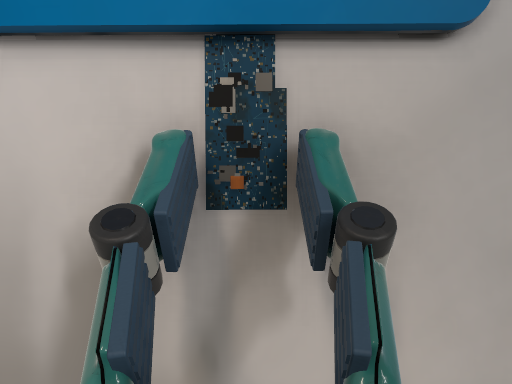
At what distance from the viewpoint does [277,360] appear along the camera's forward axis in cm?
15.9

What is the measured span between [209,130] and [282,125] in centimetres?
2.8

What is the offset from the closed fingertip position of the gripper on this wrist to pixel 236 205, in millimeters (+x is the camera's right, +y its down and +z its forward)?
(-4, 9, 19)

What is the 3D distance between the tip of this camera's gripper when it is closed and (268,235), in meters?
0.030

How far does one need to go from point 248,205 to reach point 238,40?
0.062 m

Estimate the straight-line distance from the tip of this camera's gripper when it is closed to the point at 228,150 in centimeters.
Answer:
2.3

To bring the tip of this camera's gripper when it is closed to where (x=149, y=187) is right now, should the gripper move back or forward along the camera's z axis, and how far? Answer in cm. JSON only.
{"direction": "back", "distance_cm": 2.3}

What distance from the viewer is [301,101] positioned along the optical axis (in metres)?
0.155

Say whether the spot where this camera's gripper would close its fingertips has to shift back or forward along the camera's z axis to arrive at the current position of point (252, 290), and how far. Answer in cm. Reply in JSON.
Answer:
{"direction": "forward", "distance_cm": 2.1}

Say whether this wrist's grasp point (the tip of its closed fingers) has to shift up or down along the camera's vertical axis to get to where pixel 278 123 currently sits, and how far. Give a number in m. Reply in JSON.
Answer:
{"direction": "up", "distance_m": 0.023}

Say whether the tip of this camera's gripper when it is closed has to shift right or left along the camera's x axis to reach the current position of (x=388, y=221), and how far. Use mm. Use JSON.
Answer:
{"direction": "right", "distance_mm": 36}

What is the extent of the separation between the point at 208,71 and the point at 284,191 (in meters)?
0.054

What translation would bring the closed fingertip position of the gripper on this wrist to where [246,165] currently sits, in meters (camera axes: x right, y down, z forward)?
(0.000, -0.007, 0.018)

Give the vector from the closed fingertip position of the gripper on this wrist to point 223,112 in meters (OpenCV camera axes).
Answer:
(-0.009, -0.027, 0.017)

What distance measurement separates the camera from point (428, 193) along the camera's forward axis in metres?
0.156

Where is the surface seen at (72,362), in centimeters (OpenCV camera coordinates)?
(-7.2, 6.7, 15.9)

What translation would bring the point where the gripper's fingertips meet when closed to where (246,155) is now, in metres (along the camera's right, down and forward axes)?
(0.000, -0.010, 0.017)

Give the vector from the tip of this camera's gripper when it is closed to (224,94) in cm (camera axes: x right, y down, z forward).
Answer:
(-0.9, -3.3, 1.7)

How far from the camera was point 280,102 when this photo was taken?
0.154 metres

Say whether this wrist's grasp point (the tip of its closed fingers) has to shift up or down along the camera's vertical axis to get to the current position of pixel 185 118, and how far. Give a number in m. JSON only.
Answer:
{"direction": "up", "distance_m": 0.025}
